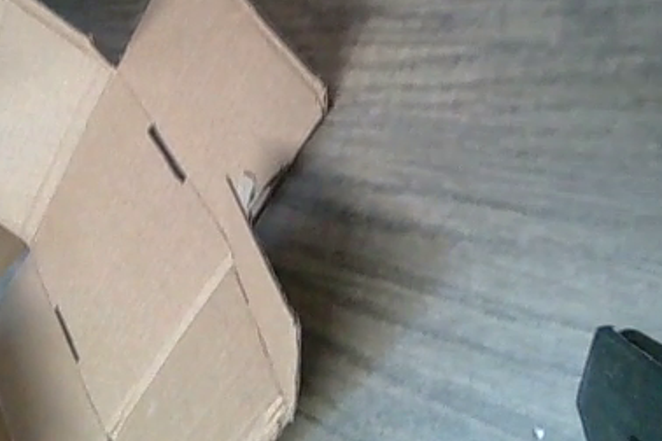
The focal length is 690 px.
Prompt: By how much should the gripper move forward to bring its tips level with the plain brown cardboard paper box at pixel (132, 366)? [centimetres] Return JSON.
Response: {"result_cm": 12.3}

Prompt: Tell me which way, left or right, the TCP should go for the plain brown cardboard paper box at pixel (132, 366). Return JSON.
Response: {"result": "left"}

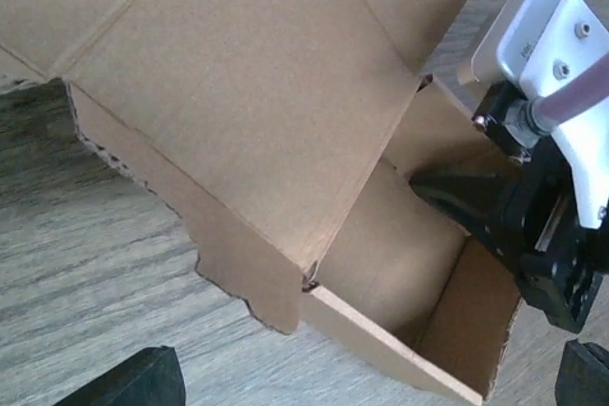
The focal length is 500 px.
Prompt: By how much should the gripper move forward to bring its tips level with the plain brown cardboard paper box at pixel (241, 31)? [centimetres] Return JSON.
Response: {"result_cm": 9.6}

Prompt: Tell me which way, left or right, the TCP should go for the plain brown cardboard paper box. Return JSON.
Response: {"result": "left"}

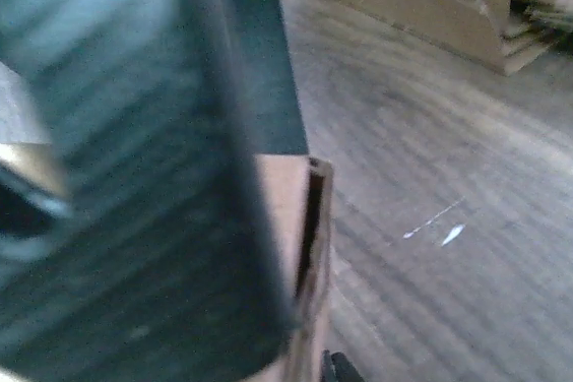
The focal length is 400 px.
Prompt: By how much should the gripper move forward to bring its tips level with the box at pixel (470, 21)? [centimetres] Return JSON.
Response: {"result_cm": 14.6}

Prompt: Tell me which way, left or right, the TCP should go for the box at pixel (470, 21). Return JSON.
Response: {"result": "right"}

